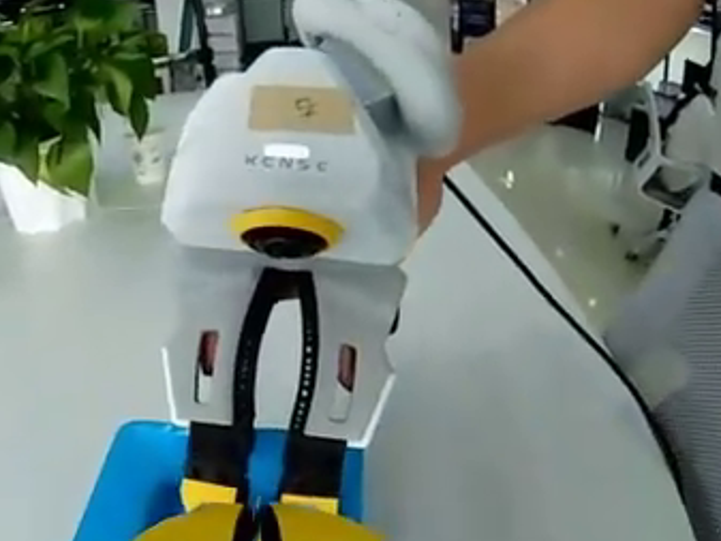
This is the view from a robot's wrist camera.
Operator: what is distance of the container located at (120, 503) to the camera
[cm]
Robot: I'd say 17.5 centimetres.
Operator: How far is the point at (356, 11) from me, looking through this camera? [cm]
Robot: 10.9 centimetres from the camera.
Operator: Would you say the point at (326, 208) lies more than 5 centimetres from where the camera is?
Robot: yep
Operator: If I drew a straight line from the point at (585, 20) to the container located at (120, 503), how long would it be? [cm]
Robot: Best guess: 34.0 centimetres.
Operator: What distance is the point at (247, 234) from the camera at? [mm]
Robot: Estimated at 112 millimetres.
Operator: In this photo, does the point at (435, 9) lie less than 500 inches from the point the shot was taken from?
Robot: yep
